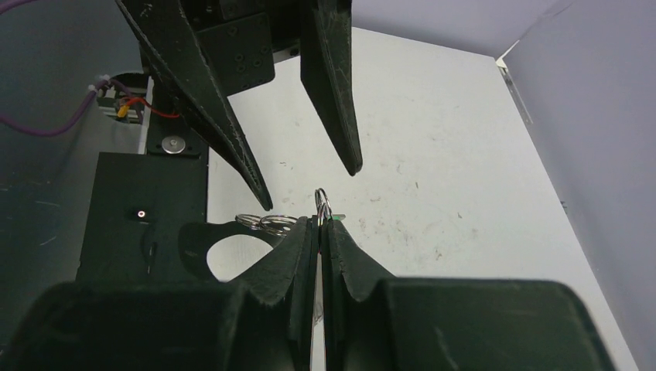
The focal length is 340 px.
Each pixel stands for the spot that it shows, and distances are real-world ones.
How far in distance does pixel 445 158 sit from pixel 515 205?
0.168 metres

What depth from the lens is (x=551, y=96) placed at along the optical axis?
2.536 feet

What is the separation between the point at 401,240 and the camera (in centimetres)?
52.3

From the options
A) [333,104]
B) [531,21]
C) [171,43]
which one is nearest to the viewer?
[171,43]

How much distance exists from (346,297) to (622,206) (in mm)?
798

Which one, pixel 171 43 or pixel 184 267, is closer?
pixel 171 43

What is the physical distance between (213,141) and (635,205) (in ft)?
2.548

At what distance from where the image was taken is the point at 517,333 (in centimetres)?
3.0

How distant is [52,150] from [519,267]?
0.721 meters

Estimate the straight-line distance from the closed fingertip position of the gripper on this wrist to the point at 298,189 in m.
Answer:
0.357

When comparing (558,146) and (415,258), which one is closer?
(415,258)

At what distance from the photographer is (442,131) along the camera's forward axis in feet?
2.218

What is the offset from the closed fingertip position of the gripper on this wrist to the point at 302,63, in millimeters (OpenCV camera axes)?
(-10, -85, 36)

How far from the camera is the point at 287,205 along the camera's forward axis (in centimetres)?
48.5

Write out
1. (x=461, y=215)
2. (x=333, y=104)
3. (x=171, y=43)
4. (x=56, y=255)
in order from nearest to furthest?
(x=171, y=43), (x=333, y=104), (x=56, y=255), (x=461, y=215)

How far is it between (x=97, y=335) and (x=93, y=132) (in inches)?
19.96

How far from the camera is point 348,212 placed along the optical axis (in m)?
0.514

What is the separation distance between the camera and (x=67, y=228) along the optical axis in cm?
37.9

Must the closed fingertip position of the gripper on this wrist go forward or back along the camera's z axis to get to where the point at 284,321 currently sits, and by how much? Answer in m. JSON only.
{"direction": "back", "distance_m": 0.087}

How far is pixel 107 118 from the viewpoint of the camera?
1.491ft

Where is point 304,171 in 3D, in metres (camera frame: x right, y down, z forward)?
(-0.033, -0.020, 0.521)

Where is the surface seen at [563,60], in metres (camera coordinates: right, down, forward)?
(0.536, -0.281, 0.748)

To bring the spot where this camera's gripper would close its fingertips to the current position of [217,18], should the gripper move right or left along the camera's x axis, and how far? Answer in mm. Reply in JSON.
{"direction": "left", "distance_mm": 48}

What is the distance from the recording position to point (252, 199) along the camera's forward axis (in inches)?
18.54

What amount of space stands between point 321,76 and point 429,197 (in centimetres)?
46.4

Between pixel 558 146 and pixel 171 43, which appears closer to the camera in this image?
pixel 171 43

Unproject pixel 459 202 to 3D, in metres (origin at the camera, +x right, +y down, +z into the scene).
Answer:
(0.240, 0.031, 0.603)
